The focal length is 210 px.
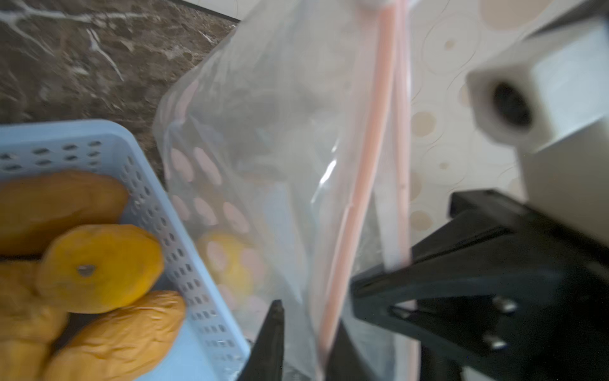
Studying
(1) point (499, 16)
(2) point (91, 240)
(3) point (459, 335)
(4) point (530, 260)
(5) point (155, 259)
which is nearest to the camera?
(4) point (530, 260)

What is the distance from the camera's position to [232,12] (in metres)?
0.514

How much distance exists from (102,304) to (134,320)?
34 mm

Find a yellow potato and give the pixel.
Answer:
(227,260)

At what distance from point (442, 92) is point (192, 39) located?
0.538 metres

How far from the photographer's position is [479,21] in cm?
43.0

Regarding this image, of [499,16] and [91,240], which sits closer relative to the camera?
[91,240]

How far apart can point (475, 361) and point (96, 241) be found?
23.1cm

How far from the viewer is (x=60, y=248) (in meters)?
0.138

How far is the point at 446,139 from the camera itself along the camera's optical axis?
518 mm

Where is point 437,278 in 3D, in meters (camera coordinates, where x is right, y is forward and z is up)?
(0.061, 0.095, -0.037)

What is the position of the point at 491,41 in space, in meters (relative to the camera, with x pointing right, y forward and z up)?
(0.382, 0.429, 0.278)

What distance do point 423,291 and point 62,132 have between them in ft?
0.825

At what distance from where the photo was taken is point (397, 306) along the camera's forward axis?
112 mm

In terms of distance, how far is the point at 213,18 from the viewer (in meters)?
0.451

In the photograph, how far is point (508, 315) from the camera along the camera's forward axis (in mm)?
89

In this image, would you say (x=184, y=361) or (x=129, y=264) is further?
(x=184, y=361)

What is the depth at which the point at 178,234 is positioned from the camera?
18.2cm
